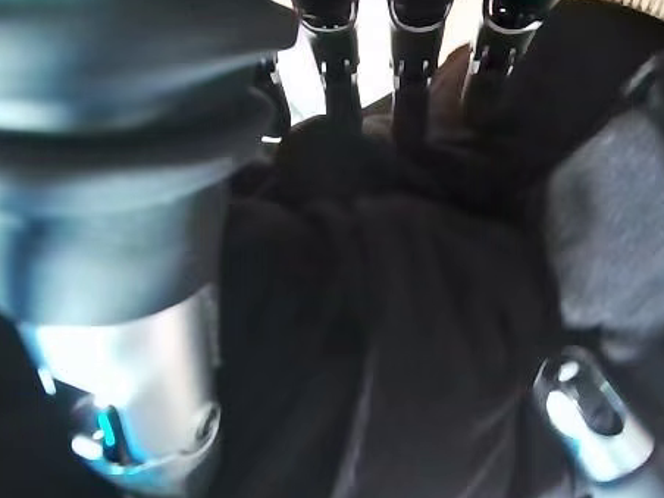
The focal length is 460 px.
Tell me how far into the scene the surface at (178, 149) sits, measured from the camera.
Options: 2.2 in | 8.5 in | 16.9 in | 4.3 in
2.2 in
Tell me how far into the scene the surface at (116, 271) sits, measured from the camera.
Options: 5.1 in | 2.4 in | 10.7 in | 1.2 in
2.4 in
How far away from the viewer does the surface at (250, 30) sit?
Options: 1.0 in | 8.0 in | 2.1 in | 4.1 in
2.1 in
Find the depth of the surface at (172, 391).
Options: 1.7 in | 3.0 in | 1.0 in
3.0 in
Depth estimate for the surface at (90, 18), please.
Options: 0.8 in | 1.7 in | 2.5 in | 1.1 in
1.7 in
